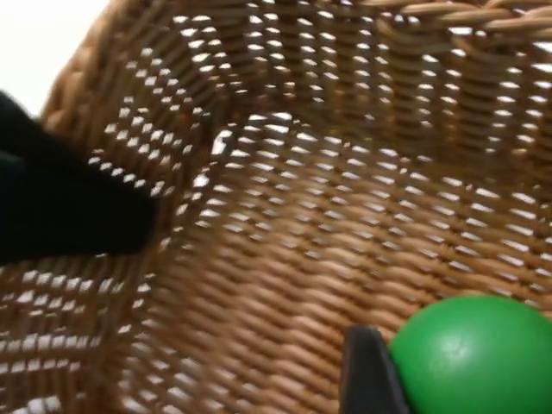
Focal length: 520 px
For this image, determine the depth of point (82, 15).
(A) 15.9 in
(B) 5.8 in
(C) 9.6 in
(A) 15.9 in
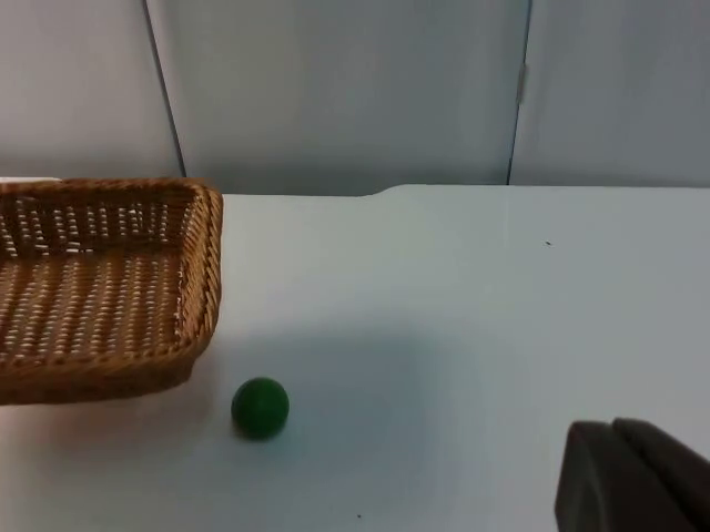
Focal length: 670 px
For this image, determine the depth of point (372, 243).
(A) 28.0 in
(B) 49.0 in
(A) 28.0 in
